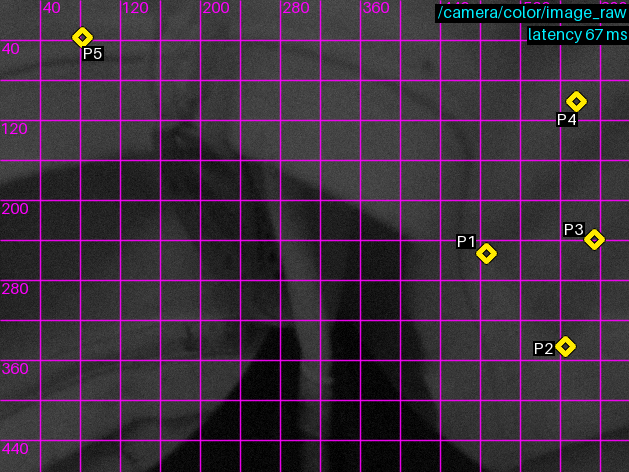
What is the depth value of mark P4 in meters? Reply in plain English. Somewhere near 0.111 m.
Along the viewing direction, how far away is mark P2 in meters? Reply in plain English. Its depth is about 0.130 m.
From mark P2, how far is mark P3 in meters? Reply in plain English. roughly 0.027 m
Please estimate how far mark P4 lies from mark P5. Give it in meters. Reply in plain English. Roughly 0.100 m.
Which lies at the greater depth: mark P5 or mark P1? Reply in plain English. The farther one is mark P1.
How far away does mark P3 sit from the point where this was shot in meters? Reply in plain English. Around 0.121 m.
